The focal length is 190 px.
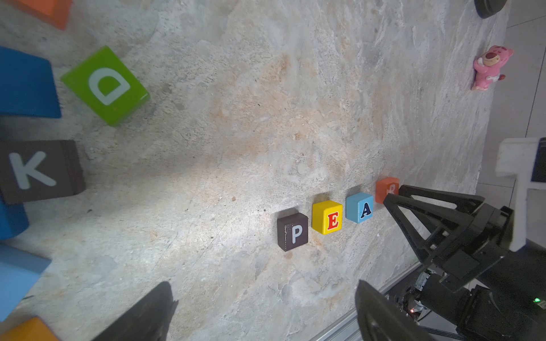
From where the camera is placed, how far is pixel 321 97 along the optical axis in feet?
0.648

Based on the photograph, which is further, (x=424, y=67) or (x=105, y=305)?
(x=424, y=67)

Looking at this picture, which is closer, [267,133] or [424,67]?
[267,133]

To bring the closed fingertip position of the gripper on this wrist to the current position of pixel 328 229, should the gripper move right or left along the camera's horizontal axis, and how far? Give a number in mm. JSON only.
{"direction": "right", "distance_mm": 69}

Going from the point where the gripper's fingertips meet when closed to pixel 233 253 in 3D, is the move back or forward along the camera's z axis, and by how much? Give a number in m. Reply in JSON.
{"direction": "forward", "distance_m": 0.085}

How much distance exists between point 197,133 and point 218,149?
0.020 metres

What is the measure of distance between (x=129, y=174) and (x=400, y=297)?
17.82 inches

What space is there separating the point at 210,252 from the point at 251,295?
0.070 m

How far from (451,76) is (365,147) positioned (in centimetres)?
22.8

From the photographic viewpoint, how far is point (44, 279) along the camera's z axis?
119 millimetres

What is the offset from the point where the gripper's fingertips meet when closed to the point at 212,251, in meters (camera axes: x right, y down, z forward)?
(-0.048, 0.010, 0.075)

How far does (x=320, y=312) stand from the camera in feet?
0.856

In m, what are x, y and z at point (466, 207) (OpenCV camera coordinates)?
(0.250, 0.033, 0.237)

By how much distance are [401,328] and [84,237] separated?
0.580 feet

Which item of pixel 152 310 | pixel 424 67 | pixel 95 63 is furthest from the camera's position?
pixel 424 67

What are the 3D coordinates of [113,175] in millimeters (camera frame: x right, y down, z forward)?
(-101, -3, 127)

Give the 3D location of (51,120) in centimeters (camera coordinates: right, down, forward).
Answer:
(-12.2, -3.2, 10.9)

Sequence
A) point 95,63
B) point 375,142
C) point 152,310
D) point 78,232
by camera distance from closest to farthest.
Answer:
1. point 152,310
2. point 95,63
3. point 78,232
4. point 375,142

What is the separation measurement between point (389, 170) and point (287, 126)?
19.2 centimetres

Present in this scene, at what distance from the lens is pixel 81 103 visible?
0.114 metres

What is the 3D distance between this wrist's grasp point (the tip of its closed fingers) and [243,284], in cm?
11.1

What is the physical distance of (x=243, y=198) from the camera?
0.576ft

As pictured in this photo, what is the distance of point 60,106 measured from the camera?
0.360ft

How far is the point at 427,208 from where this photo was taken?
22.6cm

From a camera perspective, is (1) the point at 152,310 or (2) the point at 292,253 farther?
(2) the point at 292,253

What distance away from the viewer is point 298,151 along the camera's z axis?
19.6cm

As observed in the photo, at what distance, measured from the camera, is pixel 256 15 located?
152mm
